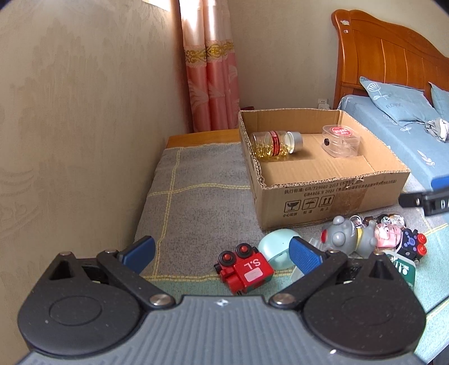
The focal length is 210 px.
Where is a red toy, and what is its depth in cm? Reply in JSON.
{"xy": [244, 269], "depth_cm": 20.9}
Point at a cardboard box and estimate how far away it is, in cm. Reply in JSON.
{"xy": [314, 186], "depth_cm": 22.6}
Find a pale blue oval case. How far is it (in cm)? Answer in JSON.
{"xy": [273, 246], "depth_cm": 23.4}
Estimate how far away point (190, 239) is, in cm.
27.2
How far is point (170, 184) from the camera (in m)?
0.361
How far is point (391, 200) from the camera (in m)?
0.263
